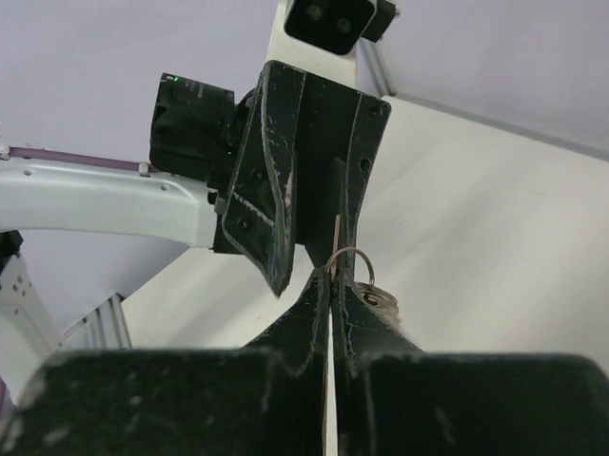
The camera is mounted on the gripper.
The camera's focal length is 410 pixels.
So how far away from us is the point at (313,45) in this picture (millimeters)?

Approx. 240 millimeters

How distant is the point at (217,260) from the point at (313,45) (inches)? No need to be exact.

Approx. 23 inches

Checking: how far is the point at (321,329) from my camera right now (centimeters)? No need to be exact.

Approx. 9 centimeters

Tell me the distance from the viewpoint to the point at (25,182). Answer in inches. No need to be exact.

Approx. 12 inches

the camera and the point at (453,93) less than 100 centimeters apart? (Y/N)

Y

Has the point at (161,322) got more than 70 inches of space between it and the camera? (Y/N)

N

